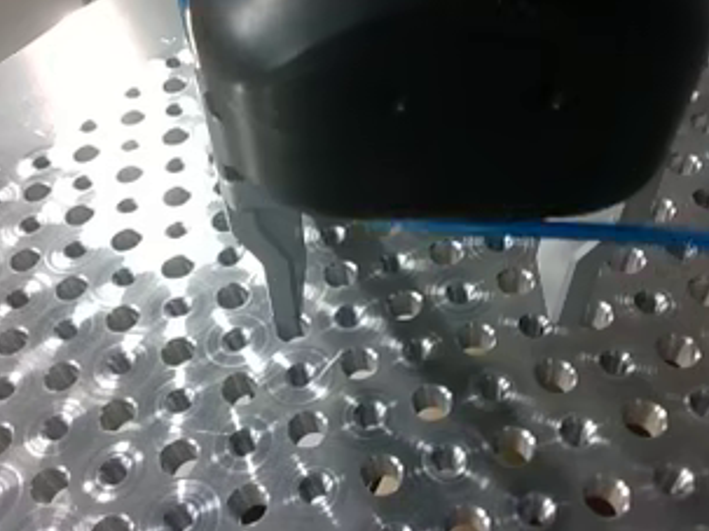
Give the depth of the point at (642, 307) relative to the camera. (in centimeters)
17.1
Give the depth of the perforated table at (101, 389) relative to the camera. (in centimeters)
17.2
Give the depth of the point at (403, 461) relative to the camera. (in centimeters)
15.0
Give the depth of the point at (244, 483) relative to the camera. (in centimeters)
15.1
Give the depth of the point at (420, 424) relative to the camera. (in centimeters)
15.5
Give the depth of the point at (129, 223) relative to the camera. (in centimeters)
20.8
